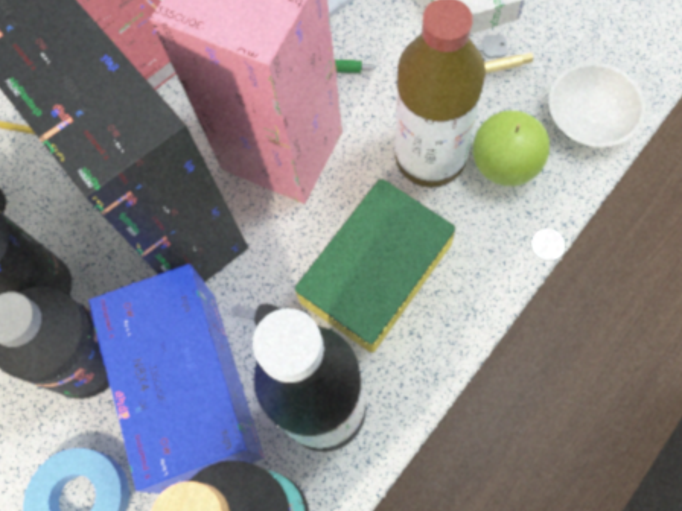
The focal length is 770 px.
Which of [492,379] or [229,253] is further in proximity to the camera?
[492,379]

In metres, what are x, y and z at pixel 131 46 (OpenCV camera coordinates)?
(-0.176, -0.177, 0.648)

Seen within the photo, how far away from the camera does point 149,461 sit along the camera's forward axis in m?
0.481

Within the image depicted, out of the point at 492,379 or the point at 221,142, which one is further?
the point at 492,379

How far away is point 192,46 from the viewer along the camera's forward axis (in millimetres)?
444

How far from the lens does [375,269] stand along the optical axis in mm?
556

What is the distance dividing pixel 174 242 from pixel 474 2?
0.325 m

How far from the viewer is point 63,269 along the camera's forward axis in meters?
0.590

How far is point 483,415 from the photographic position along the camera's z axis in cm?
136.6

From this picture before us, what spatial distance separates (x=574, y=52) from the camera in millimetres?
647

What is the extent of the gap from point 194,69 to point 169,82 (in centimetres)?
19.8

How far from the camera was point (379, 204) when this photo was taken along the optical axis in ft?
1.876

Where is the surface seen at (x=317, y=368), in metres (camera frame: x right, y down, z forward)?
(-0.011, 0.053, 0.363)

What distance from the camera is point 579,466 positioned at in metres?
1.330

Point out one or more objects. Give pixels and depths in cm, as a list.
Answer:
- sponge (375, 265): 55.7 cm
- bottle (308, 380): 36.7 cm
- box (96, 116): 41.7 cm

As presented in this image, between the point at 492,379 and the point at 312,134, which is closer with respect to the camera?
the point at 312,134

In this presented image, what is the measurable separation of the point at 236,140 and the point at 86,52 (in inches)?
5.61

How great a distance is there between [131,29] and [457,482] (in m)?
0.974
